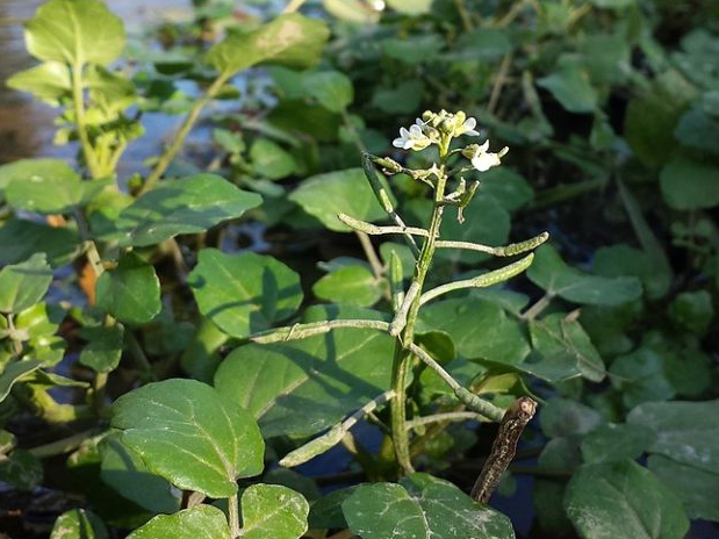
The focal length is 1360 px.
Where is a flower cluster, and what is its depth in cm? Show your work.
Position in the image: (444, 135)
Endpoints: (401, 128), (504, 153)
Span in pixels = sqrt((504 - 401)^2 + (153 - 128)^2) = 106 px
Physical span ≈ 2.2 cm
Distance = focal length * physical span / span in pixels = 1360 * 2.2 / 106 = 28.2 cm
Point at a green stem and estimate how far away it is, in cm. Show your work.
Position in the image: (410, 327)
Endpoints: (401, 469), (441, 149)
Span in pixels = sqrt((441 - 401)^2 + (469 - 149)^2) = 322 px
Physical span ≈ 7.2 cm
Distance = focal length * physical span / span in pixels = 1360 * 7.2 / 322 = 30.4 cm
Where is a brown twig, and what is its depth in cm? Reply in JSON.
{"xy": [491, 483], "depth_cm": 30.4}
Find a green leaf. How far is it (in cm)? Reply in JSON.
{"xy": [718, 431], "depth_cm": 35.0}
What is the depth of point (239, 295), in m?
0.361
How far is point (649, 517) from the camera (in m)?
0.324
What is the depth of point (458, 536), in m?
0.289
